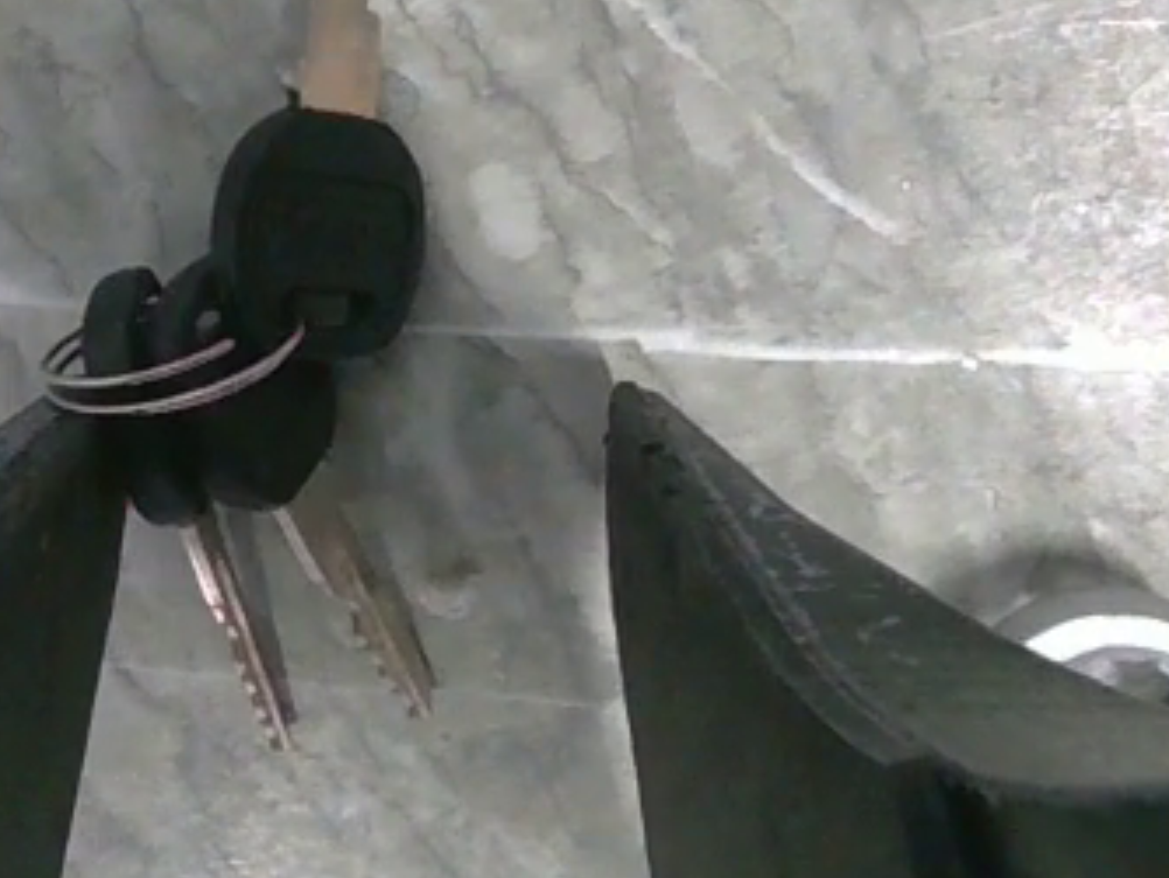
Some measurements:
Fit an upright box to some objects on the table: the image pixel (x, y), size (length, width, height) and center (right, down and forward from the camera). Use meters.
- black key: [320, 218], [0.022, 0.019, 0.017], [-0.025, -0.020, 0.143] m

